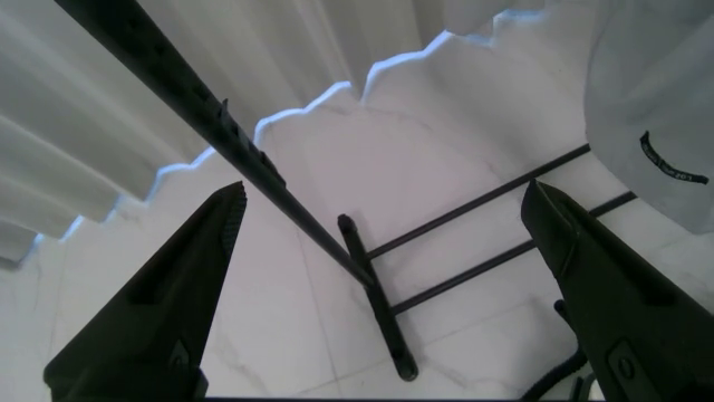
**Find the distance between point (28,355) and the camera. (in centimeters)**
I'd say 104.5 cm.

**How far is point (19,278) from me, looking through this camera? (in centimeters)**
About 119.8 cm from the camera.

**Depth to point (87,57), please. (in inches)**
Depth: 33.6 in.

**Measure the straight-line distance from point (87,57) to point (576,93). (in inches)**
Close to 47.3 in.

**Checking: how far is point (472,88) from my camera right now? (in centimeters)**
That's 101.9 cm.

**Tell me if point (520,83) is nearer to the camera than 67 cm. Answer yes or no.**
no

